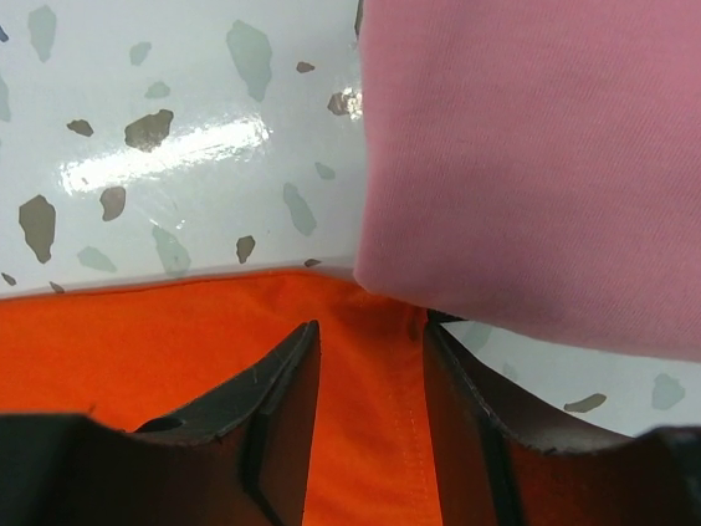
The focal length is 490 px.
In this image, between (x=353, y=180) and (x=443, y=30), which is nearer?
(x=443, y=30)

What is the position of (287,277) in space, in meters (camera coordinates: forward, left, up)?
(0.167, 0.021, -0.005)

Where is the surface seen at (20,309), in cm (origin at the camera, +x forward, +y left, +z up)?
(19.0, 12.6, -1.8)

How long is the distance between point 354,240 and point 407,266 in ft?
0.172

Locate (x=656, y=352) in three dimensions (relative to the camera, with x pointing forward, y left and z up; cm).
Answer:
(10.3, -6.7, -2.0)

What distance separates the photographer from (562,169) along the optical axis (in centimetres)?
8.7

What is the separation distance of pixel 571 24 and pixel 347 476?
17.0cm

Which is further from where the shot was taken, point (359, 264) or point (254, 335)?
point (254, 335)

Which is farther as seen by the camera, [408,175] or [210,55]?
[210,55]

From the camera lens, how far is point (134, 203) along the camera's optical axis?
0.169 metres

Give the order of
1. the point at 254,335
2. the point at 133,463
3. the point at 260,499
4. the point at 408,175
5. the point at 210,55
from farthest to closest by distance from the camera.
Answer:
the point at 254,335 > the point at 210,55 > the point at 408,175 > the point at 260,499 > the point at 133,463

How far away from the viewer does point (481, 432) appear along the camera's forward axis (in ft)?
0.223

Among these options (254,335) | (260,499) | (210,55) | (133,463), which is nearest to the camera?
(133,463)

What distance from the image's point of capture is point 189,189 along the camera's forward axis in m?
0.164

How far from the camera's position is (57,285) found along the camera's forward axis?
0.185 meters

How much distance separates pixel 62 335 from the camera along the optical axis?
0.623ft

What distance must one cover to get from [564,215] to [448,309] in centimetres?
3.8

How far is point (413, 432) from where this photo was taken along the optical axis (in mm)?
178

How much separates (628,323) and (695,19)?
0.184ft

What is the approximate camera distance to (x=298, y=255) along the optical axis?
0.540 ft

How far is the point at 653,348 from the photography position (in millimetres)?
101

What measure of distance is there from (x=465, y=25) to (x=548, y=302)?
0.187ft

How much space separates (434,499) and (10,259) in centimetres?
18.4
